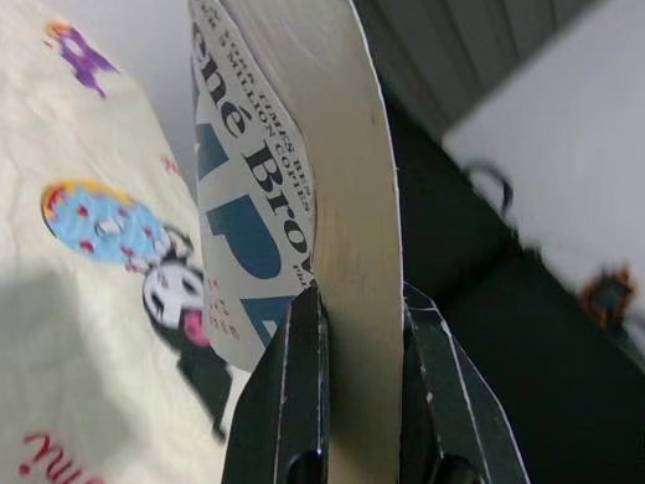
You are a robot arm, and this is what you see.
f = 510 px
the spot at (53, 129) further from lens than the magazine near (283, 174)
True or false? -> true
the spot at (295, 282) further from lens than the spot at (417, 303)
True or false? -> true
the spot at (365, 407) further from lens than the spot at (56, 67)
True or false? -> false
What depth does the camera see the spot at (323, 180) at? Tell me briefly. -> Its depth is about 9.1 cm.
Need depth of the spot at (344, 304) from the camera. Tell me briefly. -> Maybe 8.8 cm.
